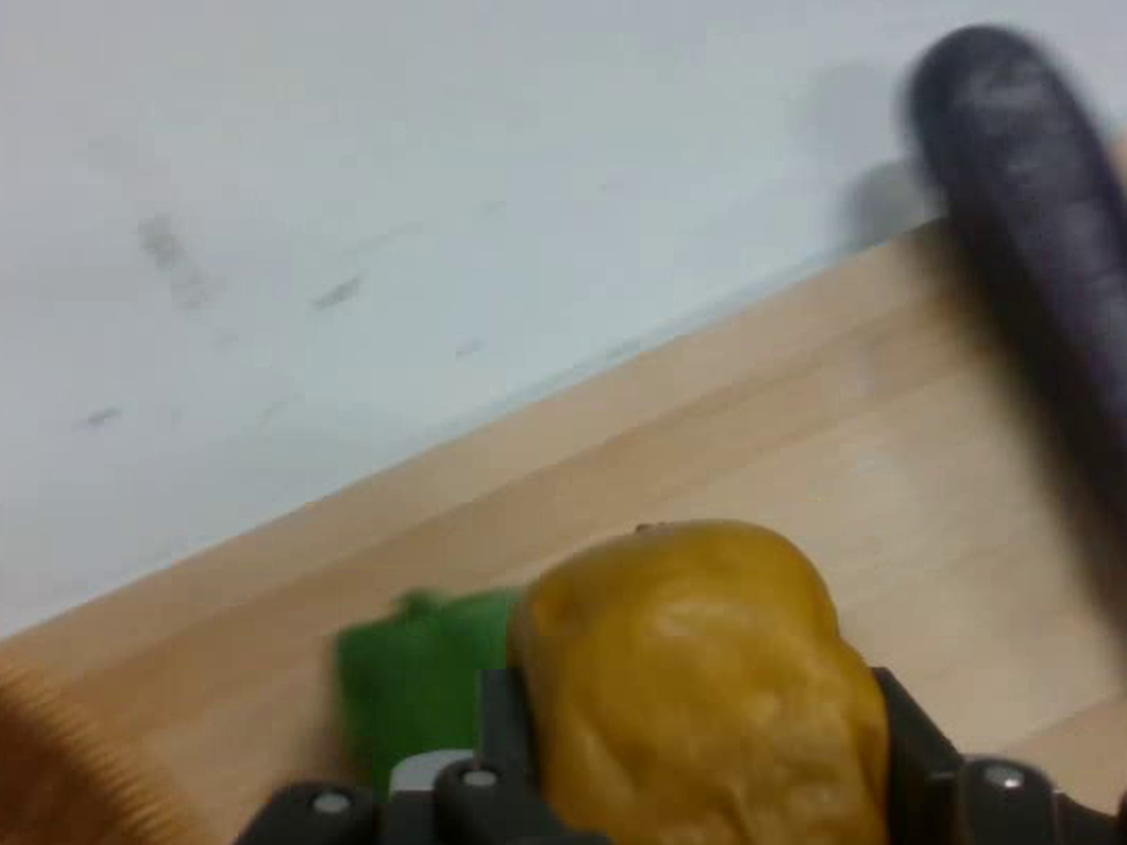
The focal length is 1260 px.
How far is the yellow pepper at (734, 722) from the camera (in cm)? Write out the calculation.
Real size ≈ 4.3 cm
Endpoints: (536, 728), (885, 719)
Size in the image = √((885 - 536)² + (728 - 719)²) = 349 px
Distance from the camera = focal length · real size / size in the image = 1260 · 4.3 / 349 = 15.5 cm
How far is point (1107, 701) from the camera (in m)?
0.327
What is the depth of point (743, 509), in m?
0.353
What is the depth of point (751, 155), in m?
0.397
